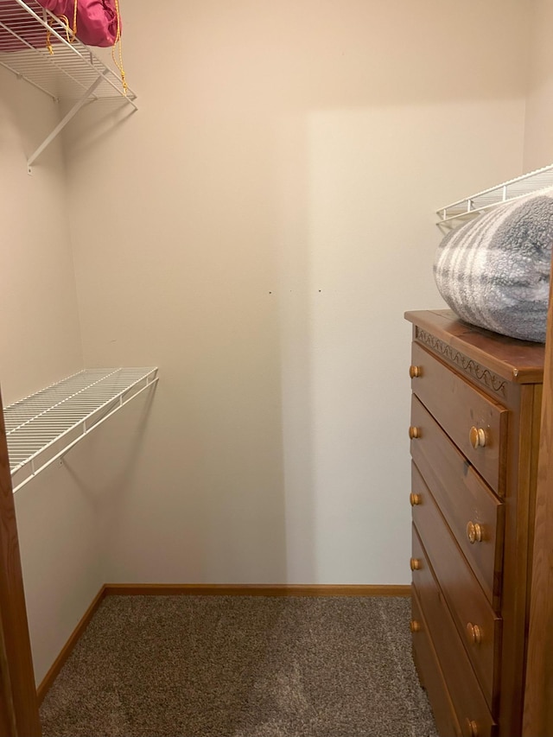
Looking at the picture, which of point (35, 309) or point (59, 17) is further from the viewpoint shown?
point (35, 309)

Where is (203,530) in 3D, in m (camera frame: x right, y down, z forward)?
(-0.27, 0.61, 2.00)

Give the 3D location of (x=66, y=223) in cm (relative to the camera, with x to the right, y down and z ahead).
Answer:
(-71, -49, 181)

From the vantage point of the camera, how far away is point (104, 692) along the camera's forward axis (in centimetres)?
158

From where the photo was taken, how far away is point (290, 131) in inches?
67.9

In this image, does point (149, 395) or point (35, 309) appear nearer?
point (35, 309)

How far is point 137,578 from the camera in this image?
2045 millimetres

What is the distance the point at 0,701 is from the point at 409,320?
1.11 metres

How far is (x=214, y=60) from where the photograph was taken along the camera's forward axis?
5.57 feet

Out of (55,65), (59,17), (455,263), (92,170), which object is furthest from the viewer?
(92,170)

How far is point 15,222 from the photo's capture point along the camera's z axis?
1.50 metres

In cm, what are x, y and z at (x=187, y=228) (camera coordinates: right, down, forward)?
(-30, -47, 180)

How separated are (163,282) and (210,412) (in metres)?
0.49

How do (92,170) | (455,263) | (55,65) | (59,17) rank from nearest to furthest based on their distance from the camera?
1. (455,263)
2. (59,17)
3. (55,65)
4. (92,170)

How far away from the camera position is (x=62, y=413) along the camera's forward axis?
1427 millimetres

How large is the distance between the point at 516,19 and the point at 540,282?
1.26m

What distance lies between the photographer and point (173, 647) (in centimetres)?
175

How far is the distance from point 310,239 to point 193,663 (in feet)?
4.65

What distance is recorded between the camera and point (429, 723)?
1442 millimetres

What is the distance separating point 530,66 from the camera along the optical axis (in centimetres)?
162

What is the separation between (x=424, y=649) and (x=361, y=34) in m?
1.81

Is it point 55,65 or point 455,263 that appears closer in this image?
point 455,263

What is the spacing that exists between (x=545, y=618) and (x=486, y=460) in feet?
0.82
